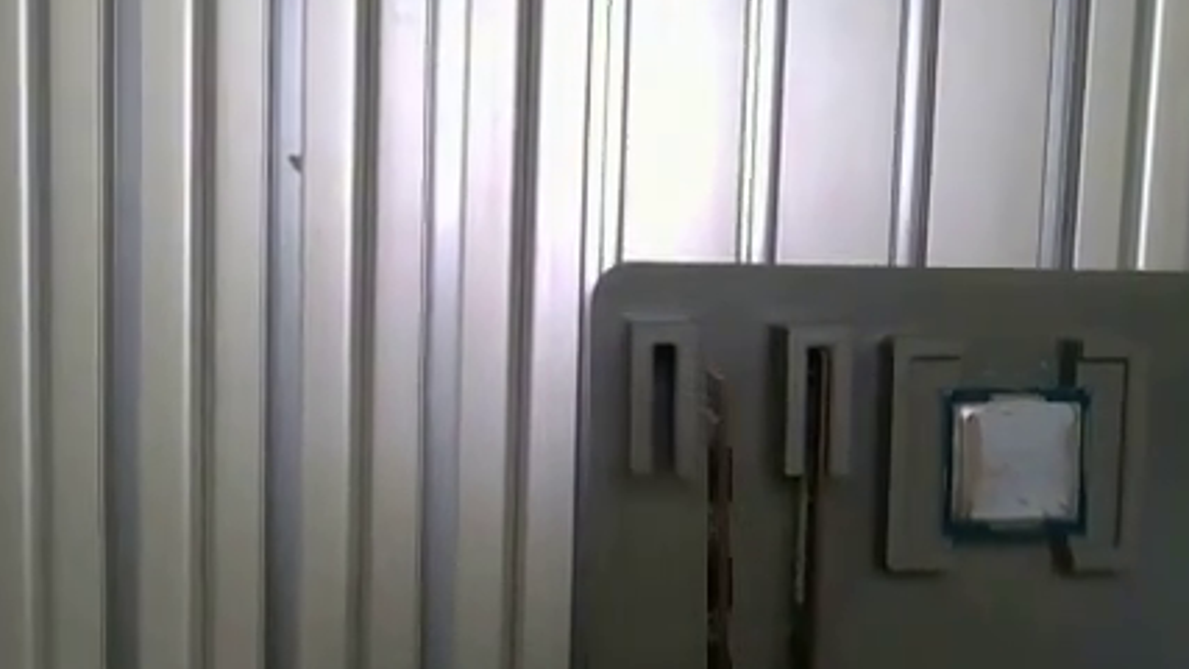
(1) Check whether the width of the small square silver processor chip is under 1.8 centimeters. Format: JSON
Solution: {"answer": false}
